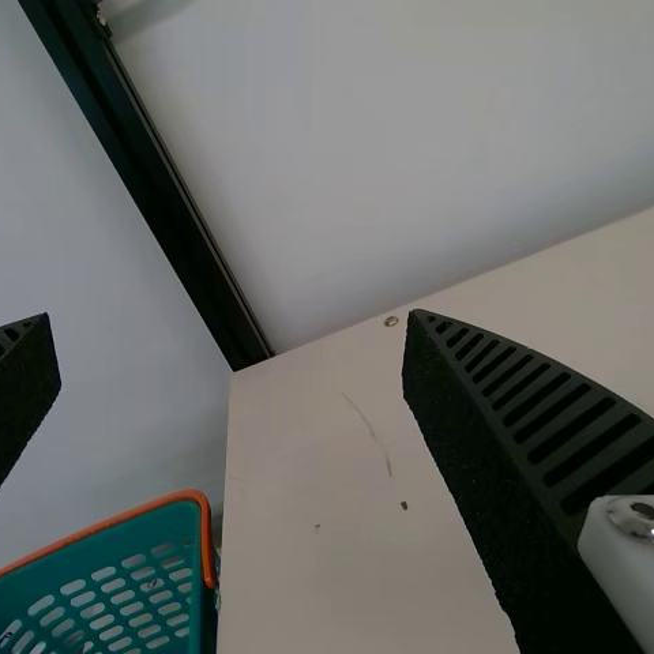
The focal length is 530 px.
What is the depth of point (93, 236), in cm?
52.8
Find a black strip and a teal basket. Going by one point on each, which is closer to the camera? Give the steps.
Black strip: at (76, 41), depth ≈ 41.8 cm
Teal basket: at (124, 592), depth ≈ 54.0 cm
Comparison: 41.8 < 54.0
Closer: black strip
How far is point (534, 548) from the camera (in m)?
0.074
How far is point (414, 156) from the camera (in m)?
0.502
